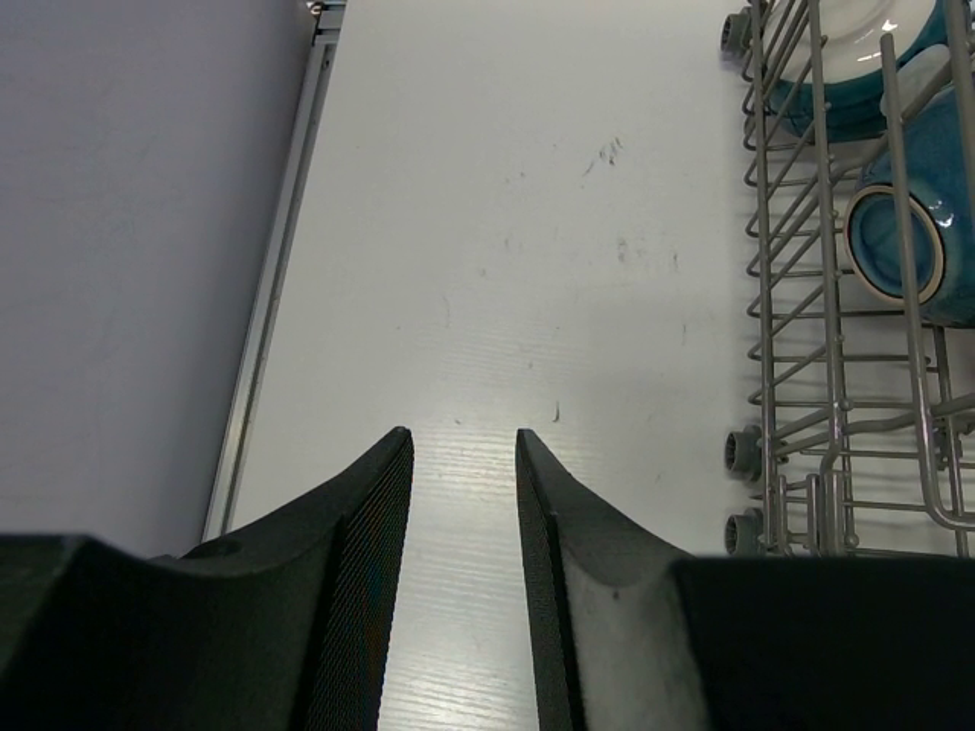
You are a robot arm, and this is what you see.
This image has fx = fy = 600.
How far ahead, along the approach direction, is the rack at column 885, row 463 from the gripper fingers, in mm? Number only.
114
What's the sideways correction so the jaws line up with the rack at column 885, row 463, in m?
right by 0.258
